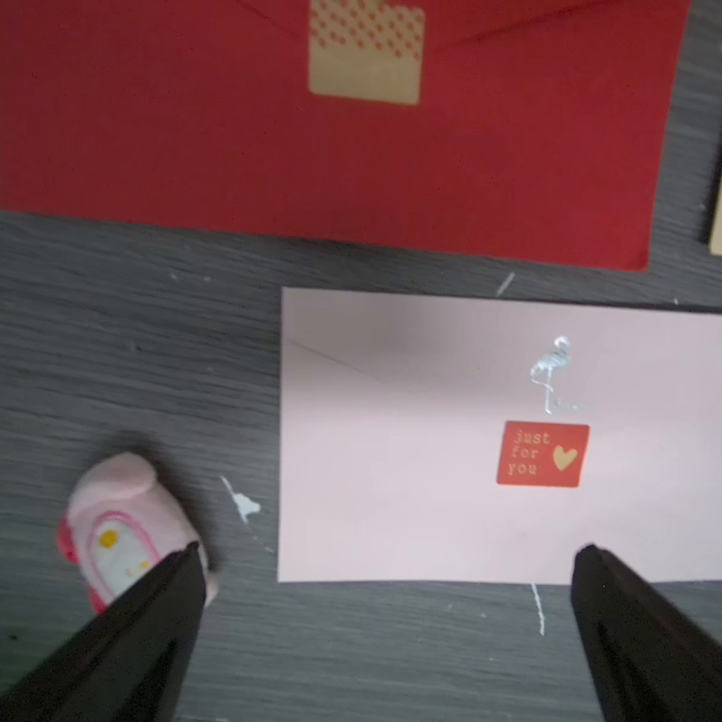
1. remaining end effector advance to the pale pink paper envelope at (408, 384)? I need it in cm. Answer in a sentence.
To be level with the pale pink paper envelope at (408, 384), the gripper must still advance 6.9 centimeters.
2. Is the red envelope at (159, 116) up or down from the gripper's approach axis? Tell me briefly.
It's up.
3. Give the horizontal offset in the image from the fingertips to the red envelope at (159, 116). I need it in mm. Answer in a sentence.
The left/right gap between the gripper fingers and the red envelope at (159, 116) measures 70 millimeters to the left.
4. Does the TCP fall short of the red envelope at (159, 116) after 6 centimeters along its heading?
yes
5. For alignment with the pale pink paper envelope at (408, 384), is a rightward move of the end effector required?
yes
